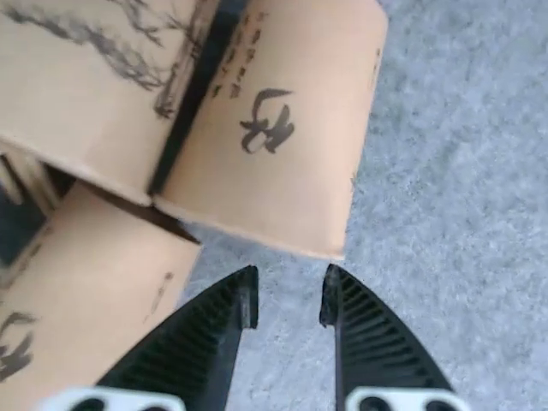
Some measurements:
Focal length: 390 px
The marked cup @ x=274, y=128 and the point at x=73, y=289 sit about 82 millimeters from each other.
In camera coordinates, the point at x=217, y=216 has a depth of 116 millimeters.
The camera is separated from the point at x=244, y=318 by 119 millimeters.
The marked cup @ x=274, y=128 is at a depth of 119 millimeters.
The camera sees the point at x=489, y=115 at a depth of 200 millimeters.
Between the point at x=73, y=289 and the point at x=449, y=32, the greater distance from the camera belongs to the point at x=449, y=32.
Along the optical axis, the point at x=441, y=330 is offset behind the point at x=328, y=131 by 93 millimeters.
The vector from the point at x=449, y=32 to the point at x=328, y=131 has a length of 108 millimeters.
